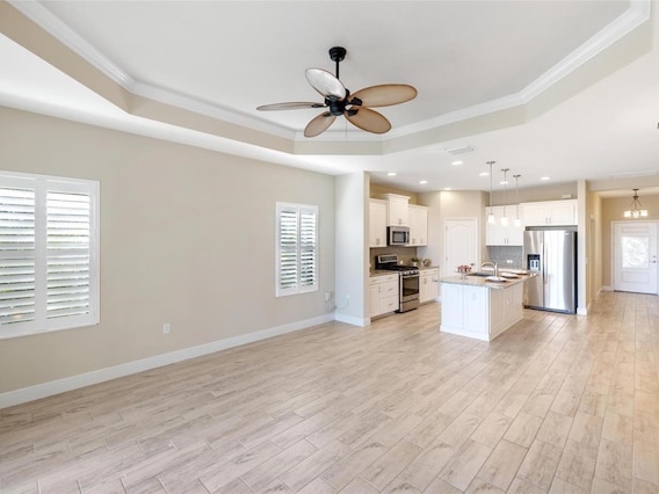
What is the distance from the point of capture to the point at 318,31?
2.41m

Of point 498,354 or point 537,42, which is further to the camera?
point 498,354

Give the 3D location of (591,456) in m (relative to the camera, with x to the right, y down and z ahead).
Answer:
(1.85, 1.48, 2.28)

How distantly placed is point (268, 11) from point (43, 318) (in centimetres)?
345

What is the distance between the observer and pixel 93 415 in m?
2.88

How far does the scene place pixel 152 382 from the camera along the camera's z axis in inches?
139

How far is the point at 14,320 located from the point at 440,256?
764 centimetres

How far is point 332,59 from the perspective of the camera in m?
2.69

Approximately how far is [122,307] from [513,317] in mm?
6073

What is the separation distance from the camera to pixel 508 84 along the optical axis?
319 centimetres

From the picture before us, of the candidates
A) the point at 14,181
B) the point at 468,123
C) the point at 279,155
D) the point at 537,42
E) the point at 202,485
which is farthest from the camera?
the point at 279,155

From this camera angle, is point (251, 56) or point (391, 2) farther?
point (251, 56)

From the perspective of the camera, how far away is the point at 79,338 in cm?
340

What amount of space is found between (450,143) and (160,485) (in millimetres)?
4323

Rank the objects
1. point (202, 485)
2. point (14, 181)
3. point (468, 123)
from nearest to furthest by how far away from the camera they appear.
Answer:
point (202, 485), point (14, 181), point (468, 123)

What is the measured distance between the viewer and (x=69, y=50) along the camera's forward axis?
2.51m

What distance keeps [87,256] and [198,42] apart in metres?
2.45

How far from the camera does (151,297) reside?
390 cm

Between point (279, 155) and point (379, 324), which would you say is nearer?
point (279, 155)

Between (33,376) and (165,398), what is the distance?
1279 millimetres

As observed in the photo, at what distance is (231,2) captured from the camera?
84.6 inches

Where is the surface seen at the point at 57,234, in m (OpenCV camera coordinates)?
(-2.73, -0.12, 3.28)

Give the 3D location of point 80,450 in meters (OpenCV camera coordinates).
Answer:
(-1.83, 1.50, 2.41)
